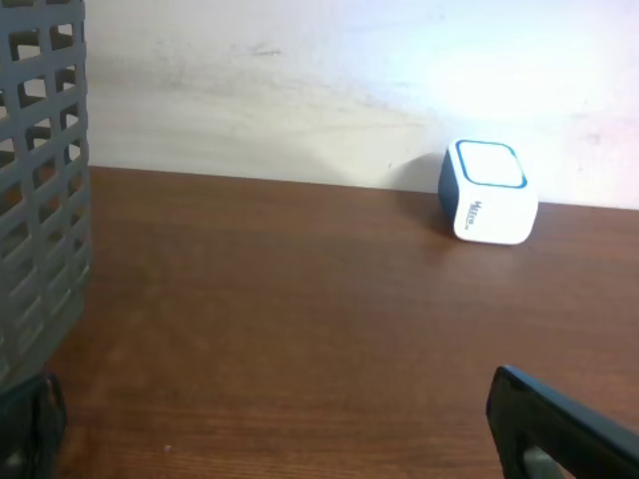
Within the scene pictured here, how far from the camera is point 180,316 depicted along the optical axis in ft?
1.182

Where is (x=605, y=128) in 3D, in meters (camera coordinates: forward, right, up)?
(0.619, 0.385, 0.151)

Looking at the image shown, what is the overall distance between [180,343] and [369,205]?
335 mm

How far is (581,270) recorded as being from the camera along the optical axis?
1.654ft

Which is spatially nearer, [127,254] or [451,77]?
[127,254]

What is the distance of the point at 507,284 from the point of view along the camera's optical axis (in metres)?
0.462

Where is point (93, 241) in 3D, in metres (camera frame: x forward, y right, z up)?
(0.439, -0.240, -0.002)

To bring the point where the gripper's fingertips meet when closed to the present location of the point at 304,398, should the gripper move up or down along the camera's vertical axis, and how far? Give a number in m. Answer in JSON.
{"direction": "down", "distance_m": 0.078}

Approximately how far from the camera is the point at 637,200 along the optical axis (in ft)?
2.209

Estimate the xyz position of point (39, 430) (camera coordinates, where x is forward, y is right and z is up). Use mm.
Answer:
(81, -56, -38)

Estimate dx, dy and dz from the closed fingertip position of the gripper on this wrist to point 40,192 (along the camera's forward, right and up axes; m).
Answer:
(0.140, -0.151, 0.061)

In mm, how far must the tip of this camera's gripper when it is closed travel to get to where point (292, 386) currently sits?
229

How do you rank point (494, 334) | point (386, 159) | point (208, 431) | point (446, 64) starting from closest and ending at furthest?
point (208, 431)
point (494, 334)
point (446, 64)
point (386, 159)

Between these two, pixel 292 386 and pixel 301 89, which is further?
pixel 301 89

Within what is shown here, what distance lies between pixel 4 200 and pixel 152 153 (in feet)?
1.368

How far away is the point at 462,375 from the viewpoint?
34.3 cm

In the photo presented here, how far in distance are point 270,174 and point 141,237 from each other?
0.233 m

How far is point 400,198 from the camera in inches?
24.44

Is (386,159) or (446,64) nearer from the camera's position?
(446,64)

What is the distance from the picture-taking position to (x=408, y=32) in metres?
0.549

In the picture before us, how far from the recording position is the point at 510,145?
2.049ft

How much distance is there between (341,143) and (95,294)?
38.4 centimetres

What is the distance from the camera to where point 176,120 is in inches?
23.15

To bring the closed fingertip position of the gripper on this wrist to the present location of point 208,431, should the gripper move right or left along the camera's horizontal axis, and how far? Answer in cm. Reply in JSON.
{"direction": "left", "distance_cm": 6.2}

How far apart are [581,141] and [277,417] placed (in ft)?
1.882

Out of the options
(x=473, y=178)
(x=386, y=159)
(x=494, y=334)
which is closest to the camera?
(x=494, y=334)

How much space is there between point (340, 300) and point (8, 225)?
274 millimetres
